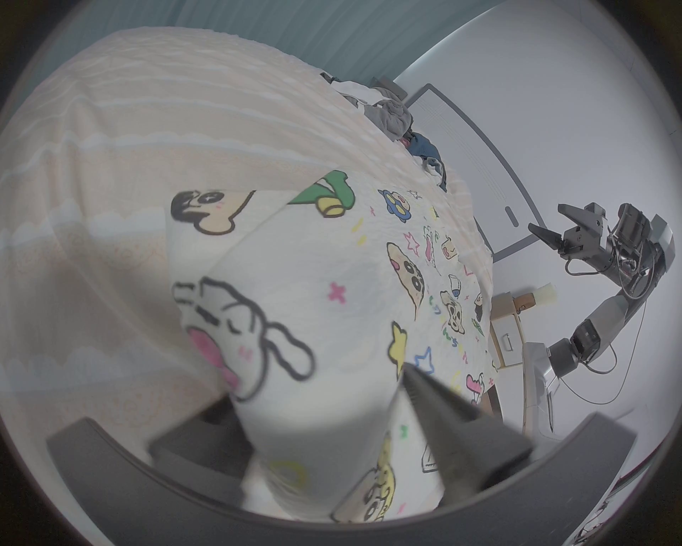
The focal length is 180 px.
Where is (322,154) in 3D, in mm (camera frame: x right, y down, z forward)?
(-22, -141, 196)

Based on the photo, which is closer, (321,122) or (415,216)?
(415,216)

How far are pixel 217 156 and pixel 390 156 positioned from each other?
417mm

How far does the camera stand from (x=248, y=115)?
5.79 inches

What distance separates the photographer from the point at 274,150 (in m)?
0.148

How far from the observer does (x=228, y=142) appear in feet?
0.388

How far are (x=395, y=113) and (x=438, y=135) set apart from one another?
0.983m

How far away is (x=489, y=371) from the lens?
0.149 metres

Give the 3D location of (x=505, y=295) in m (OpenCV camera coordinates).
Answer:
(1.178, 0.164, 1.035)

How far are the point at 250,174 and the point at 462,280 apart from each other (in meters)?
0.261

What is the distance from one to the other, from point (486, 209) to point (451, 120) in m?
0.739

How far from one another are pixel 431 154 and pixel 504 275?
102.7 cm

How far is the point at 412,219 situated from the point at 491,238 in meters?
1.349

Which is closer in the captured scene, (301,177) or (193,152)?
(193,152)

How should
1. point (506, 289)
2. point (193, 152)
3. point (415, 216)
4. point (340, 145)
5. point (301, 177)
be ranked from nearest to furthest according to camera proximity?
point (193, 152), point (301, 177), point (415, 216), point (340, 145), point (506, 289)

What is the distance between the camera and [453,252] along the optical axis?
244mm

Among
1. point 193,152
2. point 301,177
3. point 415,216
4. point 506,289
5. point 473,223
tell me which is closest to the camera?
point 193,152

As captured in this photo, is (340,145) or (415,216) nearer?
(415,216)

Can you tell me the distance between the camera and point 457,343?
0.433 feet

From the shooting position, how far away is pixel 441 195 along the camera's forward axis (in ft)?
1.951

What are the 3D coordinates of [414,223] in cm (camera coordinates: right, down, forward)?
(7.8, -5.2, 18.2)

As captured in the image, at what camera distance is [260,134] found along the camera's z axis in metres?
0.145

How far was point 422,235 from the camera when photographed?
18.4 centimetres
